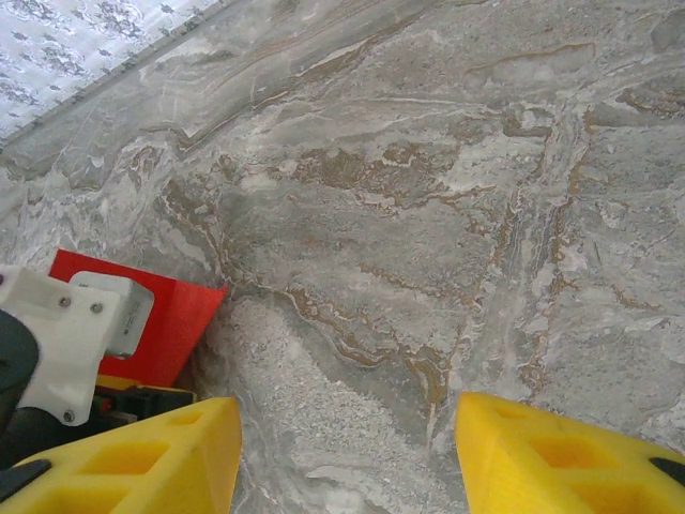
- more distant of the point at (456, 272) / the point at (50, 124): The point at (50, 124).
- the point at (124, 316)/the point at (310, 15) farther from lens: The point at (310, 15).
- the point at (310, 15) distance from the point at (654, 296): 32 cm.
- the point at (329, 268) camera range: 27 cm.
- the point at (124, 316)–the point at (456, 272) distance: 18 cm.
- the point at (654, 296) z distance from camera: 18 cm.
- distance camera to the point at (294, 328): 28 cm.
